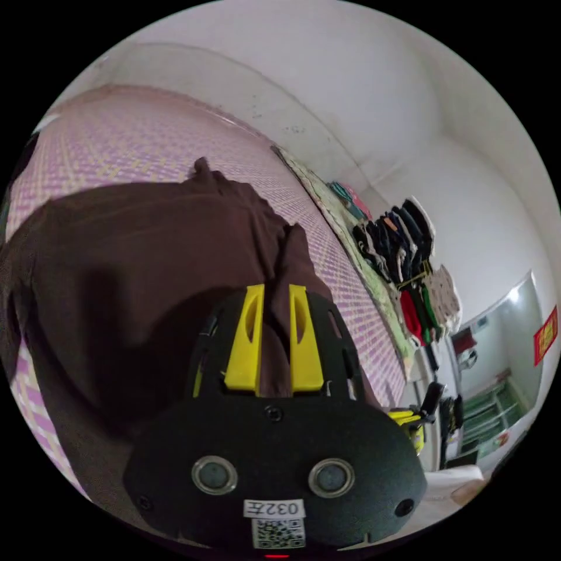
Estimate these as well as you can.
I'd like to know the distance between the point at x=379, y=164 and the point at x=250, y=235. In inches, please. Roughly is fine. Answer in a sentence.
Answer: The Euclidean distance from the point at x=379, y=164 to the point at x=250, y=235 measures 88 inches.
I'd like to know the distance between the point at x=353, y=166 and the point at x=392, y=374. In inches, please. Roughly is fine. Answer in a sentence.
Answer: The Euclidean distance from the point at x=353, y=166 to the point at x=392, y=374 measures 80 inches.
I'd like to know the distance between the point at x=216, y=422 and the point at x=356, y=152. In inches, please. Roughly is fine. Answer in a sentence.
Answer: The Euclidean distance from the point at x=216, y=422 to the point at x=356, y=152 measures 85 inches.
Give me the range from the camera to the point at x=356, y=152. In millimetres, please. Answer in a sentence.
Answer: The point at x=356, y=152 appears at a camera distance of 1345 millimetres.
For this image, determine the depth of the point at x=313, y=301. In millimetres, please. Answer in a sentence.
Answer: The distance between the lens and the point at x=313, y=301 is 104 millimetres.
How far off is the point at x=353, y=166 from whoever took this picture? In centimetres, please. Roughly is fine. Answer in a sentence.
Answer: In this image, the depth of the point at x=353, y=166 is roughly 150 centimetres.
